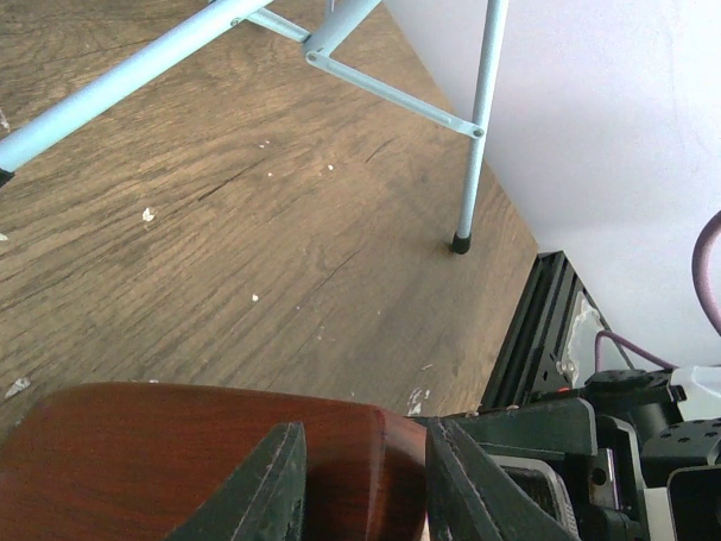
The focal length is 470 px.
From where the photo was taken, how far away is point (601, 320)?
0.735 metres

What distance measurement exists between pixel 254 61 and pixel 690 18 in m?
0.477

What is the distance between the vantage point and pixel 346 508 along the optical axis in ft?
0.288

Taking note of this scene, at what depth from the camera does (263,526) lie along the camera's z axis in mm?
60

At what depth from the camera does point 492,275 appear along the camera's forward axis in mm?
553

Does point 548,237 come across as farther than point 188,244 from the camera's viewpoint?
Yes

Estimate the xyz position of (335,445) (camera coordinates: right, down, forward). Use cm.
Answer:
(-0.5, 3.7, 9.7)

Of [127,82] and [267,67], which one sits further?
[267,67]

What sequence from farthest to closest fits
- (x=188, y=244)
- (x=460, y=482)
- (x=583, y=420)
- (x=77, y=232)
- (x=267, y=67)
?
(x=267, y=67), (x=188, y=244), (x=77, y=232), (x=583, y=420), (x=460, y=482)

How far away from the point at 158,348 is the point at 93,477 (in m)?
0.128

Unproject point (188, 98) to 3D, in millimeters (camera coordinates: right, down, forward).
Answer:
(-125, -125, 339)

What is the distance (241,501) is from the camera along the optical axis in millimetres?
61

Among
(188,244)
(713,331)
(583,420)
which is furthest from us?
(713,331)

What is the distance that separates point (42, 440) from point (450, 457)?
0.177 metres

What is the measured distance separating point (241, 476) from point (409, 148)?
488 millimetres

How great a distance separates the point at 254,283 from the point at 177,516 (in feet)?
0.719

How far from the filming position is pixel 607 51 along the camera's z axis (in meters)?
0.560

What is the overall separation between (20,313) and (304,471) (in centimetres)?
20.4

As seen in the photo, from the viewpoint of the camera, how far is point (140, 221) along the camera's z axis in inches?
11.14

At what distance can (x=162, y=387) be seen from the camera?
154 millimetres

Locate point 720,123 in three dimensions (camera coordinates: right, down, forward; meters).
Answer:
(0.425, -0.174, 0.545)

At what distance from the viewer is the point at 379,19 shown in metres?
0.577

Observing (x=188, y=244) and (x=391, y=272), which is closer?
(x=188, y=244)
